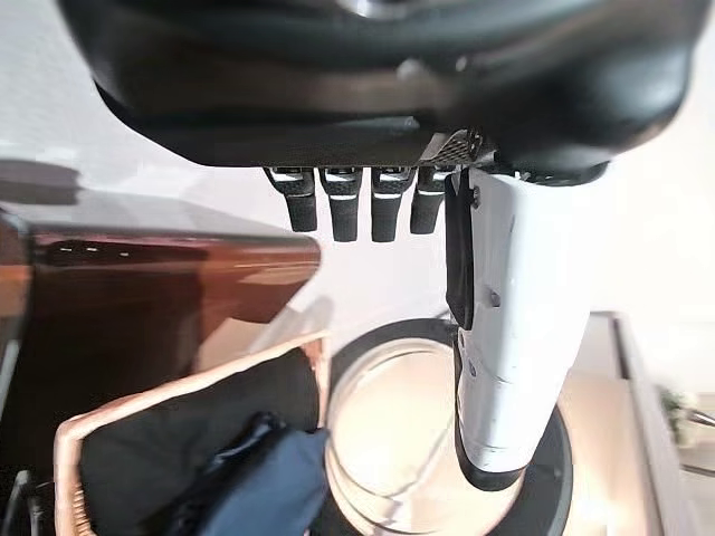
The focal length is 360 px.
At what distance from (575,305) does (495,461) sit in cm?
4.8

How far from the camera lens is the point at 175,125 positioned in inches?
2.32

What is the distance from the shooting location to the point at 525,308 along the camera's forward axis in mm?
64

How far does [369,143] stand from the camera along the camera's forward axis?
0.205ft

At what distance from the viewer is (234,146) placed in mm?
64

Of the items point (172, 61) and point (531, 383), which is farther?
point (531, 383)

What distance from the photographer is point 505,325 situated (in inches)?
2.63

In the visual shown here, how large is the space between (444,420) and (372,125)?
1.535ft

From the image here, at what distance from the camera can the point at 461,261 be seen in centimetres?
8.0

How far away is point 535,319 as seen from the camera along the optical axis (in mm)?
65

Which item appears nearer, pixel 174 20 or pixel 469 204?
pixel 174 20

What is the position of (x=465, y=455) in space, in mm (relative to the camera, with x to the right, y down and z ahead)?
(25, 50, 94)

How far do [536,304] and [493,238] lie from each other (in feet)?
0.045

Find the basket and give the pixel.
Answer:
[78, 429]

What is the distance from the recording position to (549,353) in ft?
0.226

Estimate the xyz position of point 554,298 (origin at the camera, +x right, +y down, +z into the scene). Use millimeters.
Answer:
(32, 6, 62)
